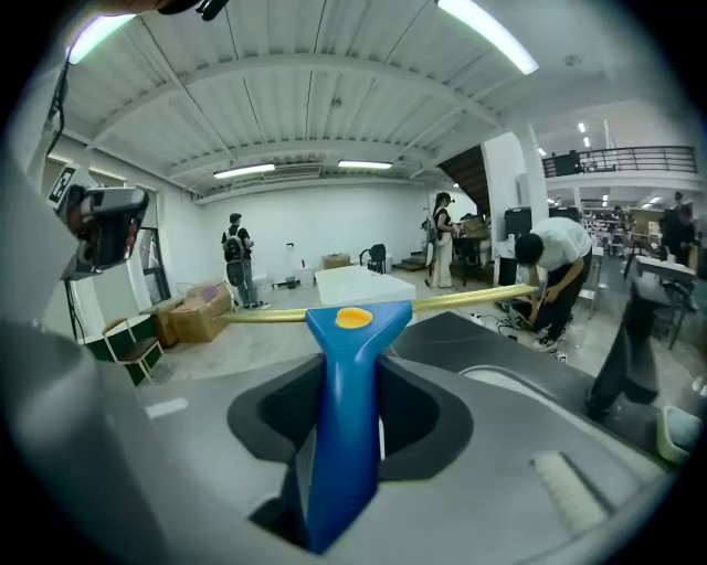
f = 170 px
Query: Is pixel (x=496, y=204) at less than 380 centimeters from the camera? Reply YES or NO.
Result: YES
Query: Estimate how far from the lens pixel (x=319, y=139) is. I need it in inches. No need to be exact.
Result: 100
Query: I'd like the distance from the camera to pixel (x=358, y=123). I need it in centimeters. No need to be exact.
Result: 216
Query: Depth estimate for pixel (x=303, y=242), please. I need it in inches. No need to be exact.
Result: 171
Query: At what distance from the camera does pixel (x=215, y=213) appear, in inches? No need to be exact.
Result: 138
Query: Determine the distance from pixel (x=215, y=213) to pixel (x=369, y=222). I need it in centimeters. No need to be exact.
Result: 429
